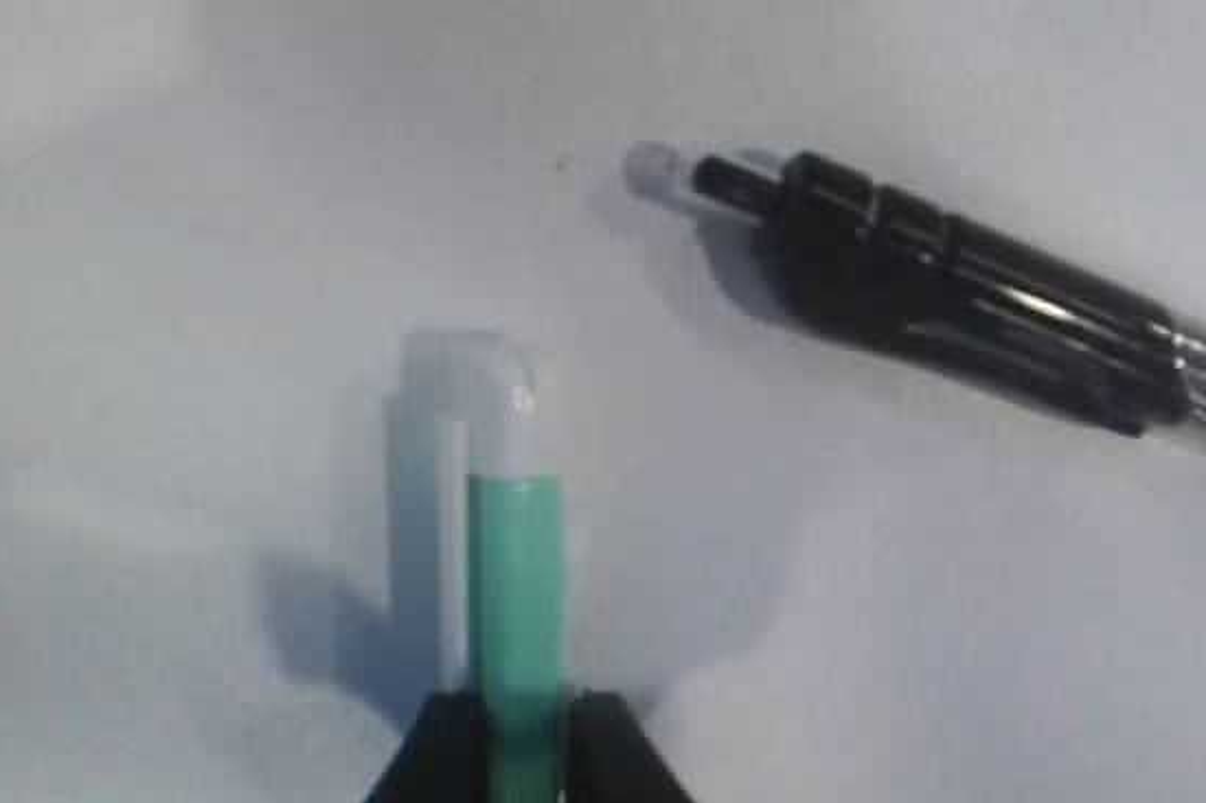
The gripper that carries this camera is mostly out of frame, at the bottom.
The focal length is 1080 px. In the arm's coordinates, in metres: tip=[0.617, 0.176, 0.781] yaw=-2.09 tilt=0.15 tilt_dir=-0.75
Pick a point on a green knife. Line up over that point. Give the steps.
Green knife: at (516, 659)
Where the gripper would land: (526, 776)
Offset right in the picture ≈ -0.001 m
Offset up in the picture ≈ 0.013 m
Picture right, in the arm's axes = (cos(yaw), sin(yaw)) = (cos(-2.09), sin(-2.09)) = (-0.496, -0.868)
Picture up, in the arm's axes = (-sin(yaw), cos(yaw)) = (0.868, -0.496)
Move = offset right * picture right + offset up * picture up = -0.001 * (-0.496, -0.868) + 0.013 * (0.868, -0.496) = (0.012, -0.006) m
Goal = tip + move = (0.617, 0.176) + (0.012, -0.006) = (0.629, 0.170) m
Length of the move = sqrt(0.012^2 + (-0.006)^2) = 0.013 m
Lined up before the move (within 0.02 m)? 0.013 < 0.02, so yes
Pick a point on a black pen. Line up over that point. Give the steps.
Black pen: at (963, 317)
Where the gripper would land: (526, 776)
Offset right in the picture ≈ 0.045 m
Offset up in the picture ≈ 0.051 m
Picture right, in the arm's axes = (cos(yaw), sin(yaw)) = (cos(-2.09), sin(-2.09)) = (-0.496, -0.868)
Picture up, in the arm's axes = (-sin(yaw), cos(yaw)) = (0.868, -0.496)
Move = offset right * picture right + offset up * picture up = 0.045 * (-0.496, -0.868) + 0.051 * (0.868, -0.496) = (0.022, -0.064) m
Goal = tip + move = (0.617, 0.176) + (0.022, -0.064) = (0.639, 0.112) m
Length of the move = sqrt(0.022^2 + (-0.064)^2) = 0.068 m
Lined up before the move (within 0.02 m)? 0.068 >= 0.02, so no
